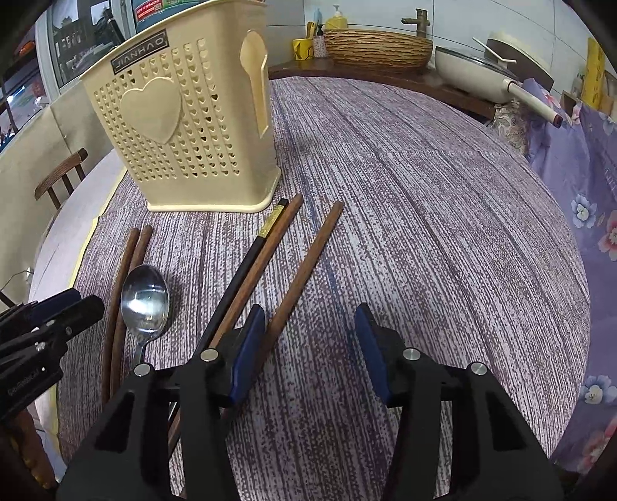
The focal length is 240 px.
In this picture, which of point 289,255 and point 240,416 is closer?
point 240,416

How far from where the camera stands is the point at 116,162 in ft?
0.949

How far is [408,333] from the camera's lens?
0.117 m

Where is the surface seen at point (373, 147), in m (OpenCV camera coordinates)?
(0.070, -0.111, 0.235)

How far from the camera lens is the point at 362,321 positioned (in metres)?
0.107

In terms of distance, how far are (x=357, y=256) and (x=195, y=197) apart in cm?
13.7

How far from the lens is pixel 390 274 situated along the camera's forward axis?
14.1 centimetres

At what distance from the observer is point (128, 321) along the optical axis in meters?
0.115

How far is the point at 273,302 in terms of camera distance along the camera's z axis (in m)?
0.134

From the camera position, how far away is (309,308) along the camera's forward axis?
13.1cm

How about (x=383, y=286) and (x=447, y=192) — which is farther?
(x=447, y=192)

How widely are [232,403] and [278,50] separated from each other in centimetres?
107.0

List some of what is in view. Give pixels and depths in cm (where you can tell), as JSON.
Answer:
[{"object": "steel spoon", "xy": [145, 299], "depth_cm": 11.6}, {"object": "black chopstick", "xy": [247, 262], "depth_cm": 14.7}, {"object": "cream perforated utensil holder", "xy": [189, 131], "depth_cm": 12.7}, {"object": "flowered purple cloth", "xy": [586, 200]}, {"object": "woven basket", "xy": [378, 48]}, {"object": "pan", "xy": [474, 73]}]

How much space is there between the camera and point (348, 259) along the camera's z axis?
0.151 m

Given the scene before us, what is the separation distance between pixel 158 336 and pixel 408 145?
0.980 ft

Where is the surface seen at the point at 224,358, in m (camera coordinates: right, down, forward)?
(-0.031, 0.040, 0.077)

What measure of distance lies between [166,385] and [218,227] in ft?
0.428

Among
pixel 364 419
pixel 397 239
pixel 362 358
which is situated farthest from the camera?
pixel 397 239
